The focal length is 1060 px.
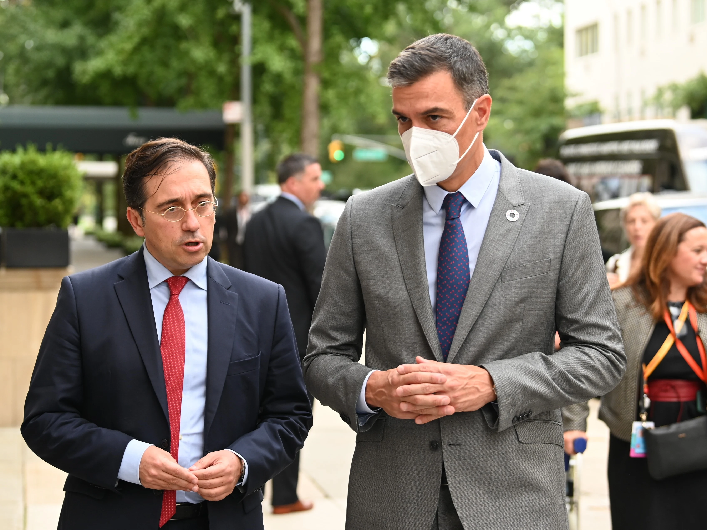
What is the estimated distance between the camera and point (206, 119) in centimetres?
2817

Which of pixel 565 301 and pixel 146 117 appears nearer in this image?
pixel 565 301

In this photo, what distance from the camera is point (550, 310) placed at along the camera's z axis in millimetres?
2792

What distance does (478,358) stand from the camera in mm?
2722

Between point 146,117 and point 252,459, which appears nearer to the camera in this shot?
point 252,459

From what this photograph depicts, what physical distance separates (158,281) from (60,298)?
26 centimetres

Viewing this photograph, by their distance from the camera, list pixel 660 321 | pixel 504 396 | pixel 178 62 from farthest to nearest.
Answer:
1. pixel 178 62
2. pixel 660 321
3. pixel 504 396

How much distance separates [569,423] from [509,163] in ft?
7.09

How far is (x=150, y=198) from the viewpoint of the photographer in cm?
289

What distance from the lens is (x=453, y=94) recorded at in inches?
109

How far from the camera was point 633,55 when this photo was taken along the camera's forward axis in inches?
1907

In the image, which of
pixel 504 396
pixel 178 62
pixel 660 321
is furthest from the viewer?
pixel 178 62

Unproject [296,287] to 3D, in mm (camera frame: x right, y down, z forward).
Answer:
(-355, 142, 6671)

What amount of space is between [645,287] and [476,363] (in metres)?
2.11

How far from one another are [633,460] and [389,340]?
2.02 meters

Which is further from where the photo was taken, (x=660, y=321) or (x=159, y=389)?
(x=660, y=321)

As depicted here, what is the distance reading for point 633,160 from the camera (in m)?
15.4

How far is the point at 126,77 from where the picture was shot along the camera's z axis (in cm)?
2934

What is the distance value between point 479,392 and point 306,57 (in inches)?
717

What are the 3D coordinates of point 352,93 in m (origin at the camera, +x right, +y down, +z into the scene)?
(-0.01, -3.45, 21.38)

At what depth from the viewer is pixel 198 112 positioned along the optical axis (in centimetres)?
2799

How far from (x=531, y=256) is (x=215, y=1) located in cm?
2135

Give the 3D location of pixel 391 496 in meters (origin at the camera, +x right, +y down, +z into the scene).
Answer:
(0.10, 0.61, 2.79)
